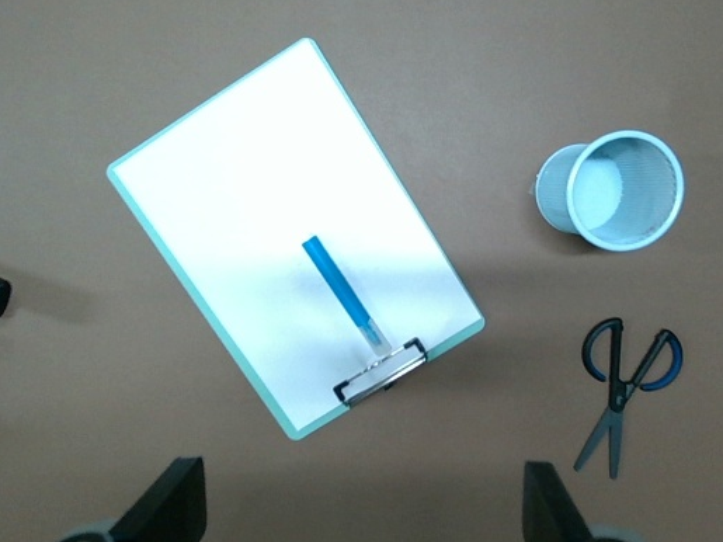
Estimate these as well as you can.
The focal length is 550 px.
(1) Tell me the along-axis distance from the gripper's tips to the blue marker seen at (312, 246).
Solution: around 33.5 centimetres
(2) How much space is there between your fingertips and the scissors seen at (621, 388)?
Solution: around 42.9 centimetres
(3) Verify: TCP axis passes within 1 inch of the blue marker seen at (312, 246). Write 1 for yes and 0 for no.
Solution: 0
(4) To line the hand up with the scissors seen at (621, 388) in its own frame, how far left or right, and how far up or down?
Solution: 22.5 centimetres to the right, 9.0 centimetres down
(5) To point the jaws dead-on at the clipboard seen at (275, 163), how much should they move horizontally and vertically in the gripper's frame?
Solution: 10.3 centimetres to the left, 12.4 centimetres up
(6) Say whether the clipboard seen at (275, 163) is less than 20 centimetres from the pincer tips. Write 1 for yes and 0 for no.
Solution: 0
